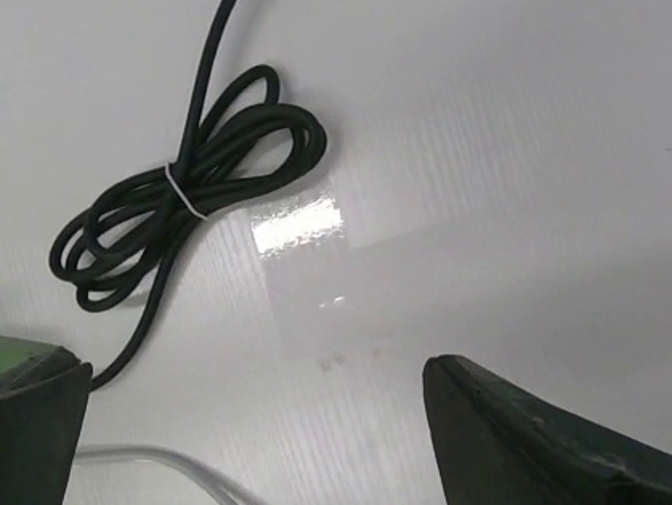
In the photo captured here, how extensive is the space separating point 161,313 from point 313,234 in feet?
0.322

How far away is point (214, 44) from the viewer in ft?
1.039

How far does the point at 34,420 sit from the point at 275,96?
0.240 m

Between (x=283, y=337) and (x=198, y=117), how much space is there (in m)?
0.122

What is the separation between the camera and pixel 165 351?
1.141 feet

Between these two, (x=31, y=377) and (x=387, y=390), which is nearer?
(x=31, y=377)

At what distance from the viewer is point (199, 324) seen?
0.344m

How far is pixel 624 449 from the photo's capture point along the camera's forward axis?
8.9 cm

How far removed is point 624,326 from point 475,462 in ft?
0.726

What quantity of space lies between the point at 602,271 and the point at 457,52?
12.6 centimetres

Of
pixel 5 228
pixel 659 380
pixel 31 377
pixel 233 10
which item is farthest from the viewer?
pixel 5 228

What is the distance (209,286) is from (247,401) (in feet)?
0.219

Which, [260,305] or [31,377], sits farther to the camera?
[260,305]

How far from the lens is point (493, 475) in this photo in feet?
0.351

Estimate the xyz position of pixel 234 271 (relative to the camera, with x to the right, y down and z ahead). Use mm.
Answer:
(-55, 11, 340)

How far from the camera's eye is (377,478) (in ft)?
1.073

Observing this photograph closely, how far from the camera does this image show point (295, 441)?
1.098 feet

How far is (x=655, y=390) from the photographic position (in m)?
0.306

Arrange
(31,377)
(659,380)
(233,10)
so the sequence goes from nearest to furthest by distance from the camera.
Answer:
(31,377)
(659,380)
(233,10)

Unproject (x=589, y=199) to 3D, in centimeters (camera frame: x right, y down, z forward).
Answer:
(11.8, -2.4, 31.0)

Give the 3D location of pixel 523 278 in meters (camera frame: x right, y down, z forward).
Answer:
(0.090, 0.013, 0.315)

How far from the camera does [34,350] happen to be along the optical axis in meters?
0.342

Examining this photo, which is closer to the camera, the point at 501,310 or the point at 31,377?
the point at 31,377
